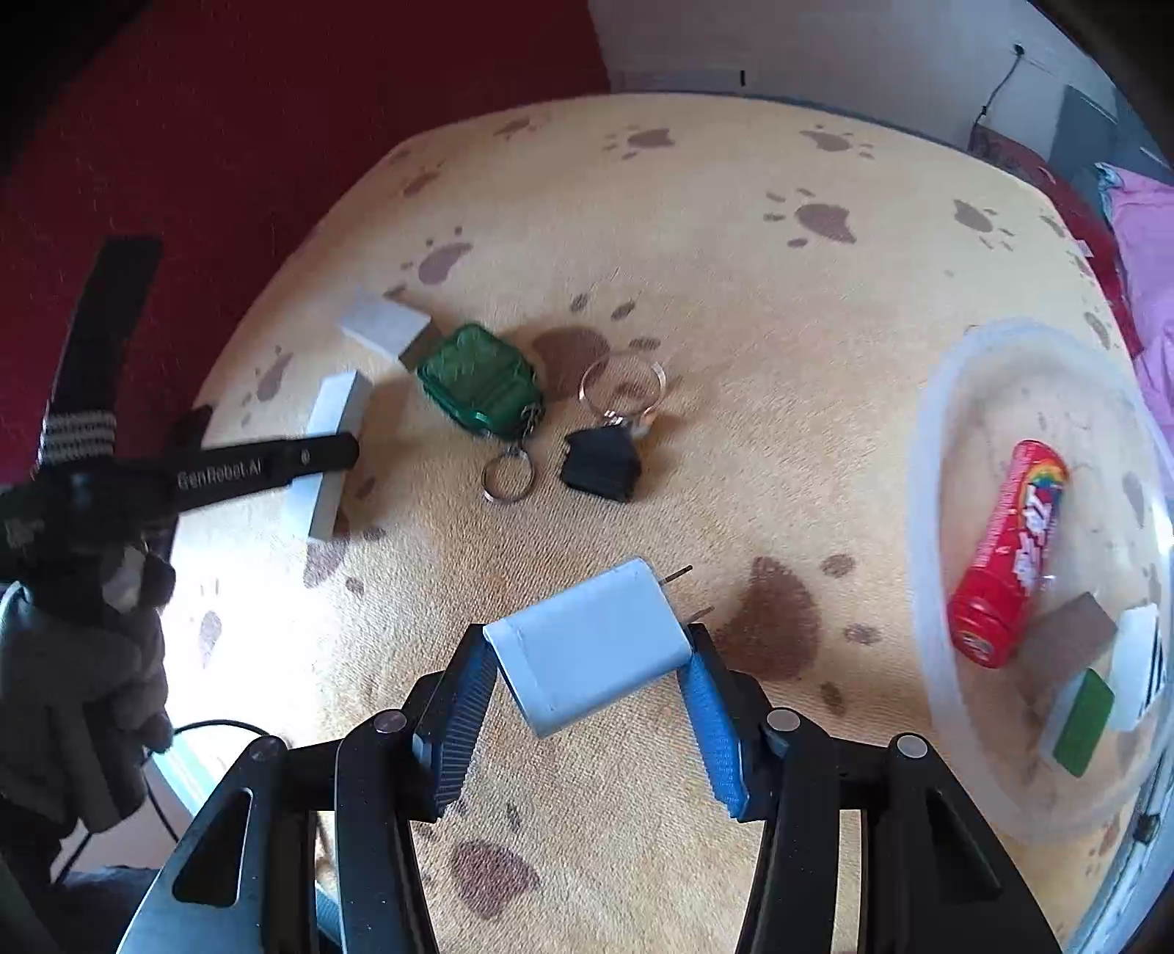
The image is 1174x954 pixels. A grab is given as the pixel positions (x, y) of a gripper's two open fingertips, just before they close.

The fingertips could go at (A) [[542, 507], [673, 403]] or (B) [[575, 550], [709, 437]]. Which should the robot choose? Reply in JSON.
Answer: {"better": "A", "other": "slips"}

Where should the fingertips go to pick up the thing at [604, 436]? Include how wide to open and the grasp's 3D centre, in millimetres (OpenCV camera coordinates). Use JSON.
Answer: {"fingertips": [[525, 454], [704, 456]], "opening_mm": 73, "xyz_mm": [9, -25, 178]}

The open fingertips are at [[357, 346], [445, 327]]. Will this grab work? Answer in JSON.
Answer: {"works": false, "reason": "finger_hits_object"}

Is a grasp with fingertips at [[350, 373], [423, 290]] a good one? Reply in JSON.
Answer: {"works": true}

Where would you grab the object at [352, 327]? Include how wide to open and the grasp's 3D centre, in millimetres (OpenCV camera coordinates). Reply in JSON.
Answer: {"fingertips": [[360, 362], [415, 300]], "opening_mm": 52, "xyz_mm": [-125, -115, 242]}

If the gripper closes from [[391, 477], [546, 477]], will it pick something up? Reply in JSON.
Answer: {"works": false, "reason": "misses"}

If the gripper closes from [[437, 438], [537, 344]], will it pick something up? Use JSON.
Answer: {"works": true}

